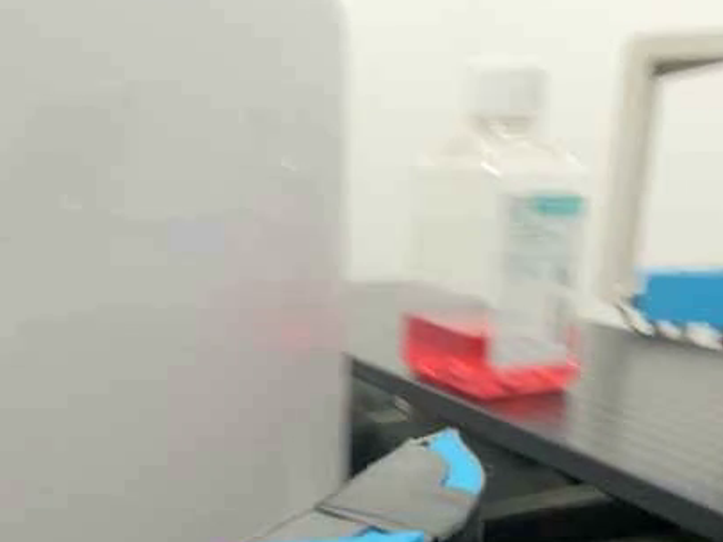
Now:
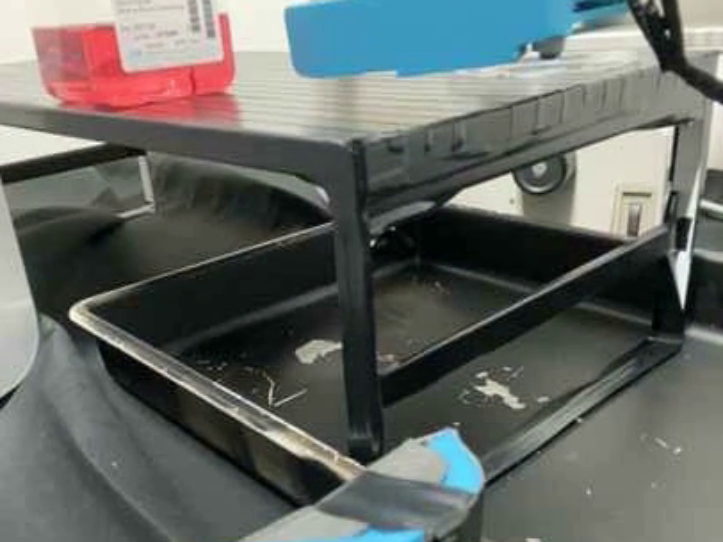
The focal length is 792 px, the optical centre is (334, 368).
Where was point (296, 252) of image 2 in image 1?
[573, 511]
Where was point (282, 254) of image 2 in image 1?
[560, 511]
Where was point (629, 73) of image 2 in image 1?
out of view
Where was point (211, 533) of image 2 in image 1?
out of view
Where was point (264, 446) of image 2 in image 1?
out of view
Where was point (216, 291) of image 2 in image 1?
[495, 539]
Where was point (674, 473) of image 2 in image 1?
out of view
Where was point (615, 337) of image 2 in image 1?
out of view
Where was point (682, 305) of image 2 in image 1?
out of view
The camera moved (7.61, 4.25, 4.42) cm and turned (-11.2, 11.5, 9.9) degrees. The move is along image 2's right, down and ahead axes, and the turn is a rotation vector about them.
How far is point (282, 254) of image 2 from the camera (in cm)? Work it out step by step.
Match in image 1: (560, 511)
Lens distortion: small
Corrected for the turn = (560, 511) rotated by (11.2, -11.5, -9.9) degrees = (401, 327)
Disparity in x = 401 − 282 = 119 px
Pixels from centre = 401 − 334 = 67 px
Depth = (focal length × move right − pixels from centre × move ahead) ÷ disparity = (792 × 7.61 − 67 × 4.42) ÷ 119 = (6027.12 − 296.14) ÷ 119 = 5730.98 ÷ 119 = 48.2 cm
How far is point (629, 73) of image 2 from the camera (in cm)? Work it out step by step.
Match in image 1: out of view, so can't triangulate
Depth ≈ 31.2 cm
